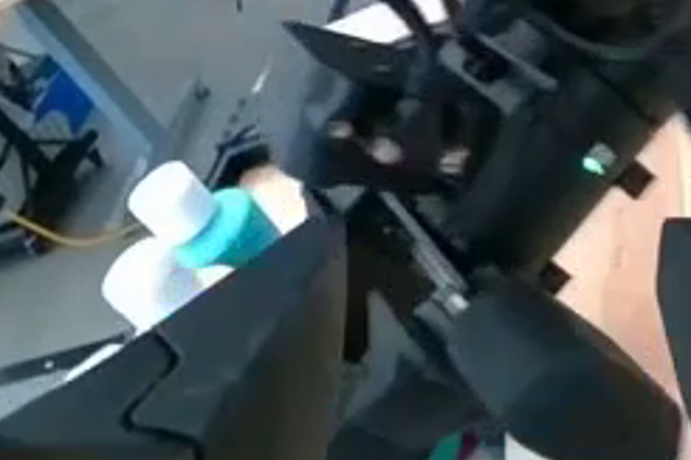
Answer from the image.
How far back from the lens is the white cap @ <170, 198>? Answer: about 14.1 inches
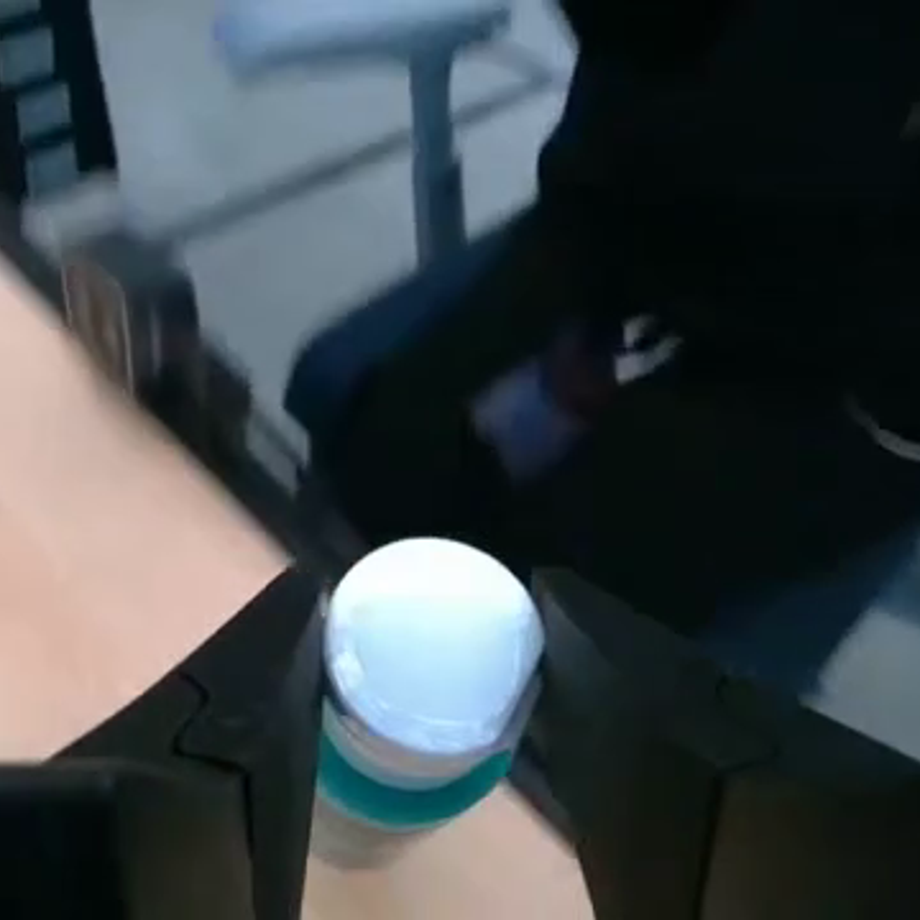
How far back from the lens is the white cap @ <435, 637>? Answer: about 4.0 inches
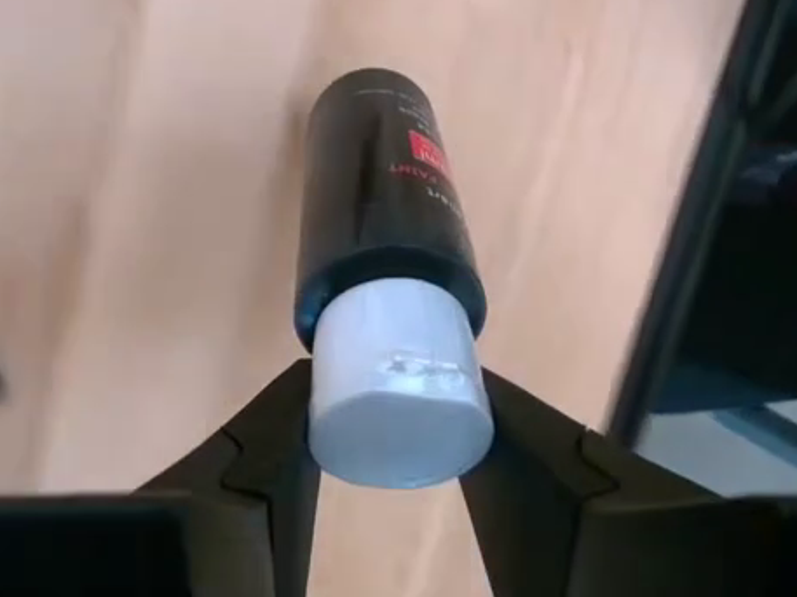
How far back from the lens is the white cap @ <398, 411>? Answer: about 3.0 inches
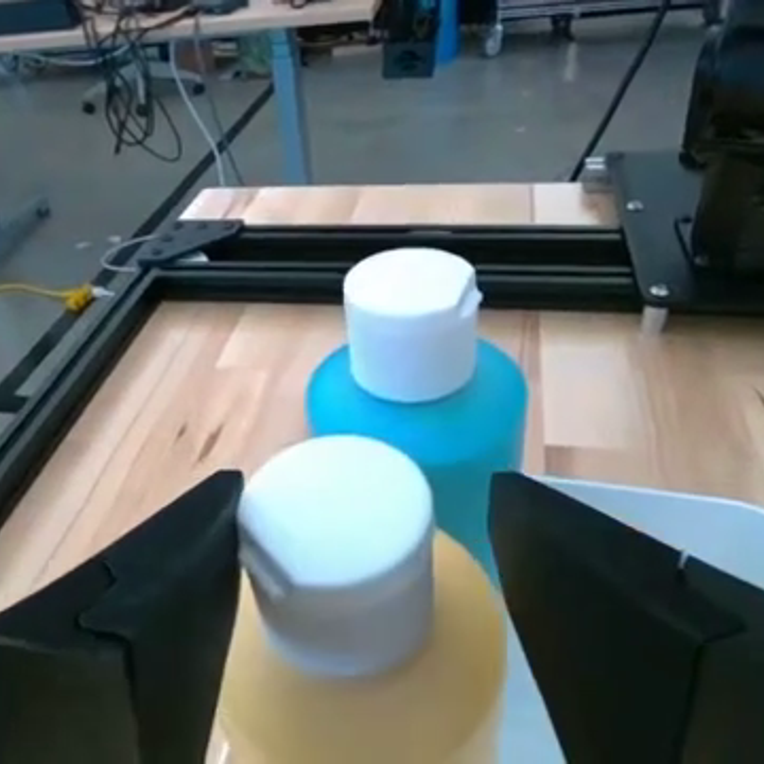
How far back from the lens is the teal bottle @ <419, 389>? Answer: about 5.5 inches
